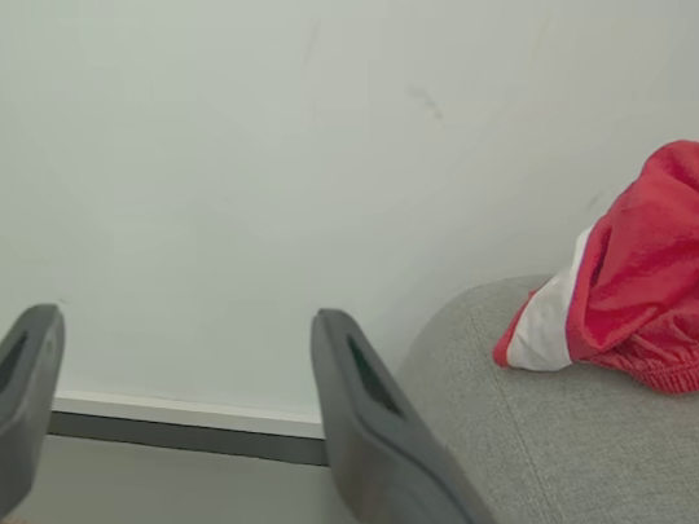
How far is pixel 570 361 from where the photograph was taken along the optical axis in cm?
37.2

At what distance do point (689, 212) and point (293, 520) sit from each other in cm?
49.4

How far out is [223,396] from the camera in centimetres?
71.4

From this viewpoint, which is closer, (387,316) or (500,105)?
(500,105)

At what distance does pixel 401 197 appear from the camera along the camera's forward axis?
0.619 m

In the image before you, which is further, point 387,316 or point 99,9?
point 387,316

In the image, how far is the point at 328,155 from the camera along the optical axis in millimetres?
596

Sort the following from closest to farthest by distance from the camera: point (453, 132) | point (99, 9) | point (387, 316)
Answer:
point (99, 9)
point (453, 132)
point (387, 316)

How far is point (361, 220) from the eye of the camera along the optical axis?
2.057 feet

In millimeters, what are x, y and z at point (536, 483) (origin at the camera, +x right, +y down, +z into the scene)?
(90, 110, 335)

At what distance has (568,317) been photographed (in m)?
0.362

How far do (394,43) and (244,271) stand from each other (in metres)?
0.255

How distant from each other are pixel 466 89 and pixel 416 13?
3.09 inches

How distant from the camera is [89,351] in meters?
0.676

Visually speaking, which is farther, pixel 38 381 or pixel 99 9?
pixel 99 9

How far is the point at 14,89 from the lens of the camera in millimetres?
544

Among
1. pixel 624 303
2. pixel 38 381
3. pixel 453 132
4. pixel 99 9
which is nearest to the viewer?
pixel 38 381

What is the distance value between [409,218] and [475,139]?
3.55 inches

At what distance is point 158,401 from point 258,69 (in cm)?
39.5

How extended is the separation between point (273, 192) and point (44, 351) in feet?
1.731

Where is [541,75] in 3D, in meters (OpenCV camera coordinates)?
(0.154, -0.155, 0.579)

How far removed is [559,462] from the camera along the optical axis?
340 millimetres

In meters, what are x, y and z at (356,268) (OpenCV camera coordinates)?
(0.004, 0.006, 0.650)
